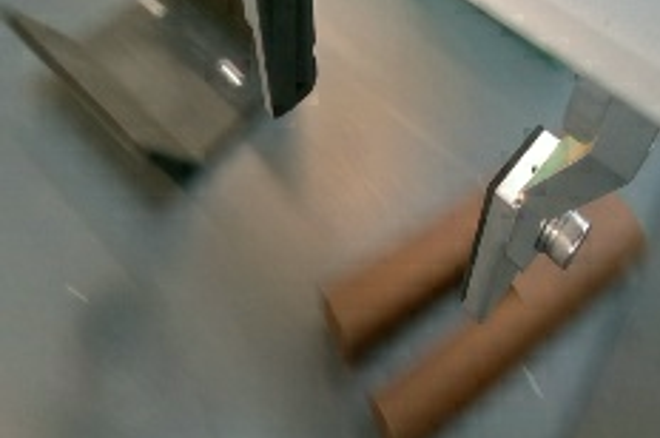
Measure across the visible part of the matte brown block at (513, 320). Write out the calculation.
Real size ~ 15.0 cm
Endpoints: (384, 436), (632, 215)
Apparent size = sqrt((632 - 384)**2 + (436 - 215)**2) = 332 px
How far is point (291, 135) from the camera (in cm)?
26.2
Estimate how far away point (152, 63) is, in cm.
27.1
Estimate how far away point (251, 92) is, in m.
0.265
